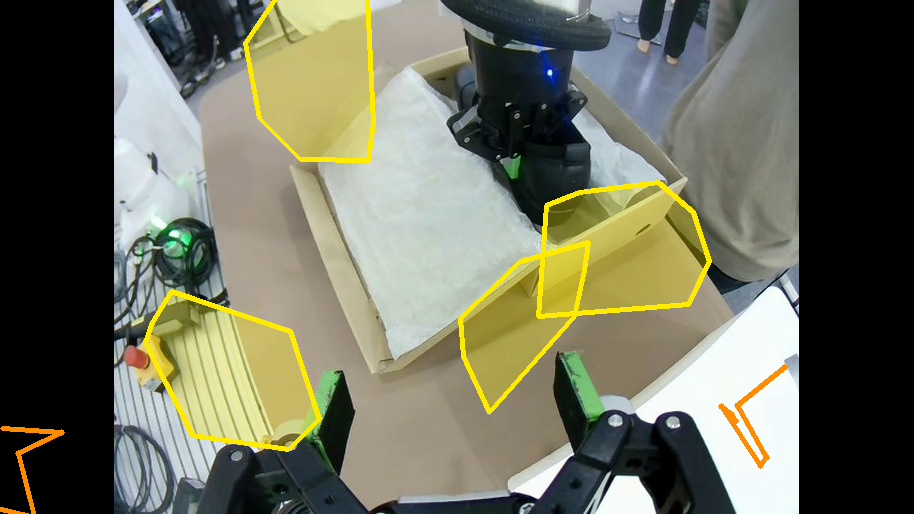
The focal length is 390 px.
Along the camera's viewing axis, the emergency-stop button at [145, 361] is 0.51 metres out.
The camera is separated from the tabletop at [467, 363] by 0.43 metres.
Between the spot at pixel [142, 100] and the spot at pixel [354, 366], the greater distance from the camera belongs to the spot at pixel [142, 100].
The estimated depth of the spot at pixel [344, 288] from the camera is 0.44 metres.
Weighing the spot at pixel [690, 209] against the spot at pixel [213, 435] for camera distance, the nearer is the spot at pixel [213, 435].
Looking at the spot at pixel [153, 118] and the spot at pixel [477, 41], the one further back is the spot at pixel [153, 118].
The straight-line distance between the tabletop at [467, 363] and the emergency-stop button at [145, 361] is 0.58 metres.
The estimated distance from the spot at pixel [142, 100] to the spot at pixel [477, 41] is 1.81 metres.
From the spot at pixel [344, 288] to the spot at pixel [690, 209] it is 0.59 metres.
